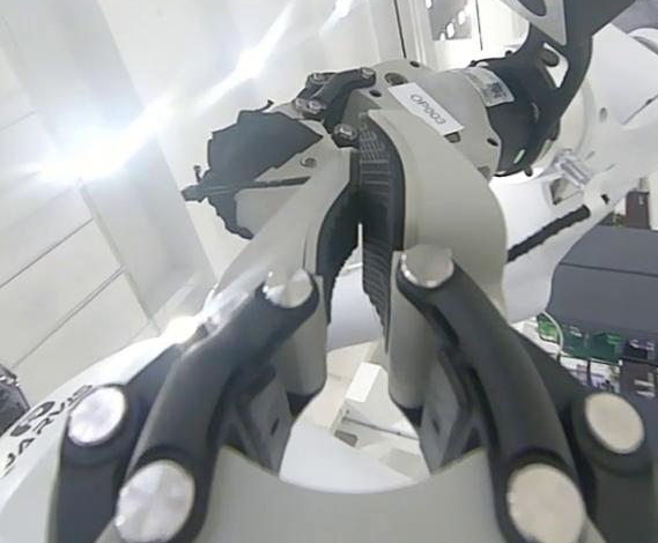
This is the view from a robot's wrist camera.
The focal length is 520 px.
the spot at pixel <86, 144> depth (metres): 4.60
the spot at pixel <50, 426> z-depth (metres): 0.43
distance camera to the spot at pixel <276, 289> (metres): 0.09
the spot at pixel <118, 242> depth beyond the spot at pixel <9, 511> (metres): 4.77
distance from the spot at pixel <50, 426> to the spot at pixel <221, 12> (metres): 5.12
